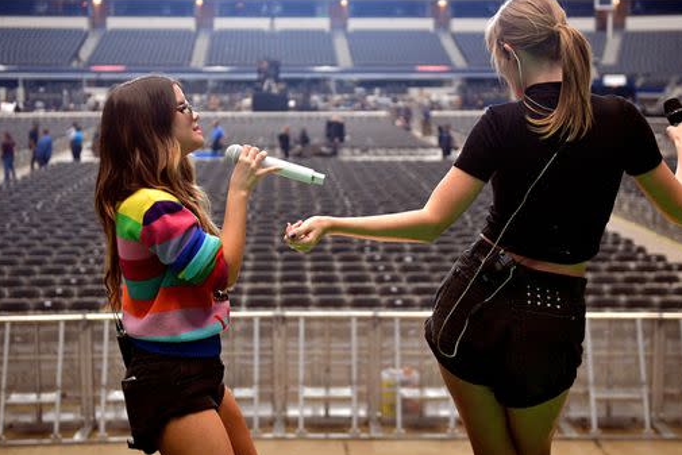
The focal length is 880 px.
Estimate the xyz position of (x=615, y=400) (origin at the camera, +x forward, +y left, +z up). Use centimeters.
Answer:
(649, -201, -127)

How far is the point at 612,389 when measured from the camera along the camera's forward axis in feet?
21.3

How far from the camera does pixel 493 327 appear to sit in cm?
215

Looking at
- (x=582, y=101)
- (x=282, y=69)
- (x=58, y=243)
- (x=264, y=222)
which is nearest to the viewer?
(x=582, y=101)

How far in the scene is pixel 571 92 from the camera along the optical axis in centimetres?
206

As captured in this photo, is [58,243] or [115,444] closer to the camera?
[115,444]

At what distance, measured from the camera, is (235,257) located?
2.17 m

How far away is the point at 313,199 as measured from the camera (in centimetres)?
1599

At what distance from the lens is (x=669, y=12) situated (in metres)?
53.2

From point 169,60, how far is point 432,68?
49.2ft

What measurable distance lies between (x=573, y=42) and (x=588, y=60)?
0.07 m

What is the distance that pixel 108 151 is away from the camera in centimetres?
224

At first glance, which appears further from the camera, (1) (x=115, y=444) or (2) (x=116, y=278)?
(1) (x=115, y=444)

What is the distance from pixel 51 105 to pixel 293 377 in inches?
1488

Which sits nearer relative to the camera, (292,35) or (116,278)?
(116,278)

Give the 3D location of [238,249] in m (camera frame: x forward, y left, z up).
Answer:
(2.18, 0.26, -0.05)

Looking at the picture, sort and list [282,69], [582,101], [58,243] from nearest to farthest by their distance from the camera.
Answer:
[582,101]
[58,243]
[282,69]

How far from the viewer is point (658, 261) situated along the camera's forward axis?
1050 cm

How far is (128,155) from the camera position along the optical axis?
223cm

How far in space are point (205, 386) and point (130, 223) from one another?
456mm

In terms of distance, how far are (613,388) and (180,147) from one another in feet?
16.6

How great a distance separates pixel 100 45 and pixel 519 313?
173 ft

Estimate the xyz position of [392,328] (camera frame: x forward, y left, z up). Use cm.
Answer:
(647, -38, -74)
